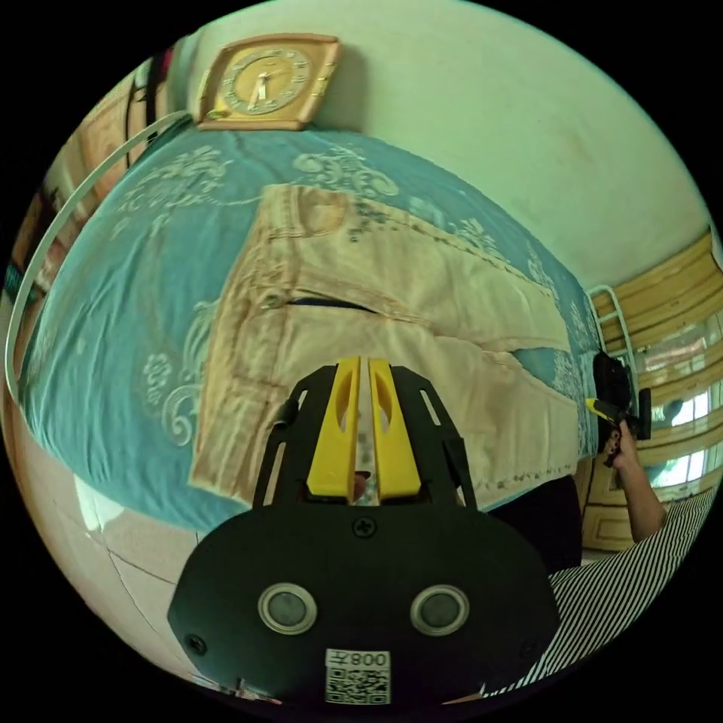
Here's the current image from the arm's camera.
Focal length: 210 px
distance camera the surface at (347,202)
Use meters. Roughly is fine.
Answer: Around 0.32 m
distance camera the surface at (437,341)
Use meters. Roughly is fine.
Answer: Around 0.32 m
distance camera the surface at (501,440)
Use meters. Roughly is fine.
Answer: Around 0.34 m
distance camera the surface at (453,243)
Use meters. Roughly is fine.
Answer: Around 0.43 m
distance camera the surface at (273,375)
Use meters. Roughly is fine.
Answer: Around 0.24 m
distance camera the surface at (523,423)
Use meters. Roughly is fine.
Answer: Around 0.38 m
